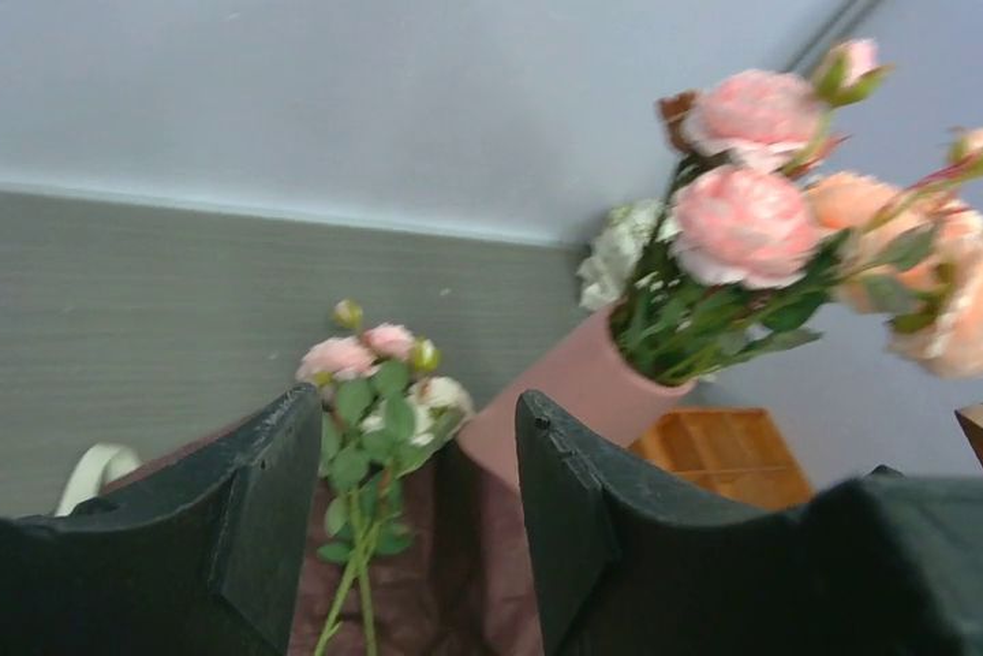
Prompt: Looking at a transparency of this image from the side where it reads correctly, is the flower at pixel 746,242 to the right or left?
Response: right

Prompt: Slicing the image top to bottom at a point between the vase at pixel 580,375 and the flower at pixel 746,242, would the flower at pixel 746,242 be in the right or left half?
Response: right

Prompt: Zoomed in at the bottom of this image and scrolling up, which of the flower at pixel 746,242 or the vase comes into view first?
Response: the vase

